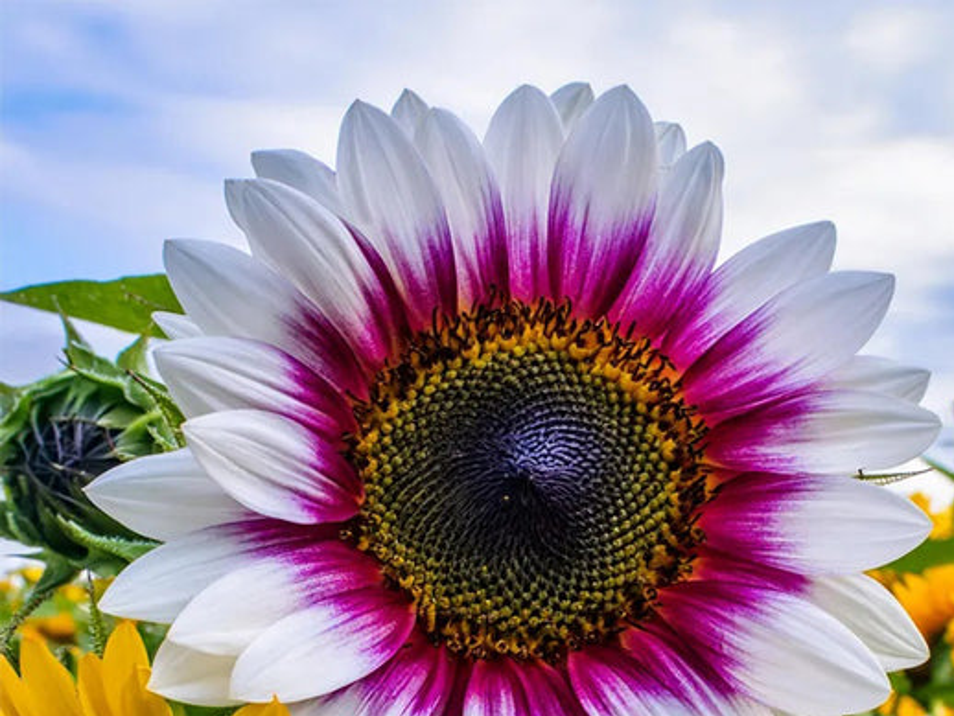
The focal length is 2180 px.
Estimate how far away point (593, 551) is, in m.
0.514
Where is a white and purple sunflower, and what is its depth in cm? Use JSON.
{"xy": [523, 483], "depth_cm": 50.7}
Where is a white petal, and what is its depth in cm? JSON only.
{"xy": [396, 208], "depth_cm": 48.7}
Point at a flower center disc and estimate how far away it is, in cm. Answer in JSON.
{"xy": [529, 479], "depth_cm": 50.6}
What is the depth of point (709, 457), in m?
0.520
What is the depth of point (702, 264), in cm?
50.6
